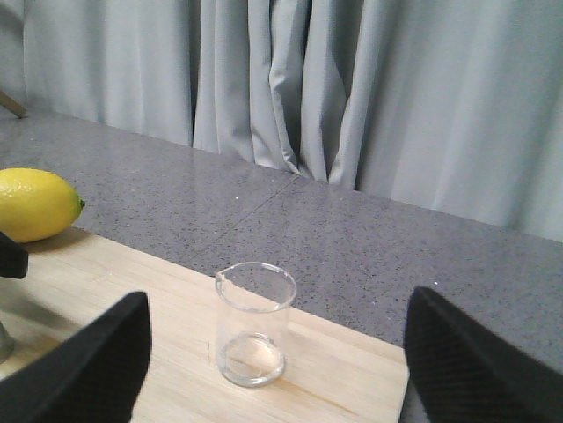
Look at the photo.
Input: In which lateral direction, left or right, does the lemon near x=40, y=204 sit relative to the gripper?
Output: left
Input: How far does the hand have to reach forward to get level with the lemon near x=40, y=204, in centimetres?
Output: 24
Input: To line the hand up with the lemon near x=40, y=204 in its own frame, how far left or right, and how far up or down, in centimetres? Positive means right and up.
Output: [-20, -6]
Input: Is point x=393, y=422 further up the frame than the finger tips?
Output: no
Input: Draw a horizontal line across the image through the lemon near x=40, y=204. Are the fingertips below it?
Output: yes
